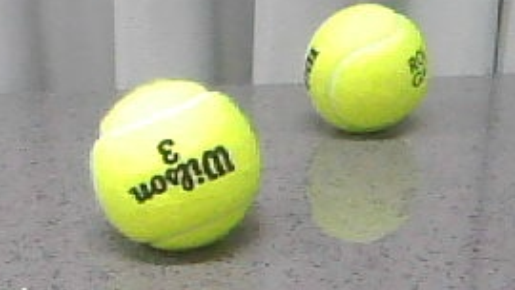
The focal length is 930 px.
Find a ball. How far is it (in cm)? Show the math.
Location: (176, 149)
Opposite edges: (90, 165), (260, 165)
Size in the image = 260 - 90 = 170 px
Real size ≈ 6.9 cm
Depth = focal length * real size / size in the image = 930 * 6.9 / 170 = 37.7 cm
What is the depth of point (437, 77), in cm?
64.9
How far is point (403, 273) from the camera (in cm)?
36.1
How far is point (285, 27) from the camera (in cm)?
64.1
